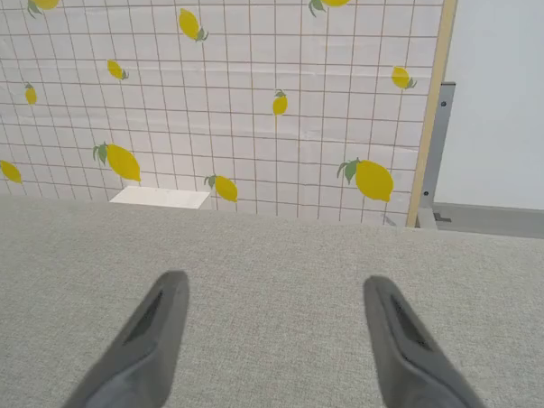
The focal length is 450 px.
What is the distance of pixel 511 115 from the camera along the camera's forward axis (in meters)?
1.03

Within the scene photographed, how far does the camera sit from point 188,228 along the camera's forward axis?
0.46 metres

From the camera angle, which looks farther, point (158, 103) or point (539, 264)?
point (158, 103)

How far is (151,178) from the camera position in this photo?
107.8 cm

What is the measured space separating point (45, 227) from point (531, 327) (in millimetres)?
457

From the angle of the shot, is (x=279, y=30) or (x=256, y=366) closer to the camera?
(x=256, y=366)

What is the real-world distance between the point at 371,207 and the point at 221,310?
71.2cm

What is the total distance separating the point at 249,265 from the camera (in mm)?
392

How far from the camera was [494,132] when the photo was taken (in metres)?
1.05

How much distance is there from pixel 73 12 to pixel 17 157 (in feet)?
1.37

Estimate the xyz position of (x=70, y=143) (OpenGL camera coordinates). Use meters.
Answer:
(-0.488, 0.146, -1.080)

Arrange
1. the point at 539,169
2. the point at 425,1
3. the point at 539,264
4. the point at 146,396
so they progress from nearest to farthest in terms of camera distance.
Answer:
the point at 146,396 → the point at 539,264 → the point at 425,1 → the point at 539,169

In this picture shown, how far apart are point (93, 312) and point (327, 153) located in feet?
2.31

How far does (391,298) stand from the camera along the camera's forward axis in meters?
0.10

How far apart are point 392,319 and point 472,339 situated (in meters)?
0.26

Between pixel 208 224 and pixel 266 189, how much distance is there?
567 mm

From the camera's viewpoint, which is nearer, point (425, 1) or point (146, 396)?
point (146, 396)

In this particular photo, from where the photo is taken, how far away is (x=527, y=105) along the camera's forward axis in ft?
3.32

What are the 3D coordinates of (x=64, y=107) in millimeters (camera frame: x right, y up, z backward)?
(-481, 223, -1036)

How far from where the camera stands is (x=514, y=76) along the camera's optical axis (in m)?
0.99

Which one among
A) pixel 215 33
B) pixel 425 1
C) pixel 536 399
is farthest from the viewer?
pixel 215 33

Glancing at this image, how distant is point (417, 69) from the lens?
2.810 ft

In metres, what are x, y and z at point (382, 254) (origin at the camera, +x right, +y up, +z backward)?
(0.104, -0.047, -0.415)
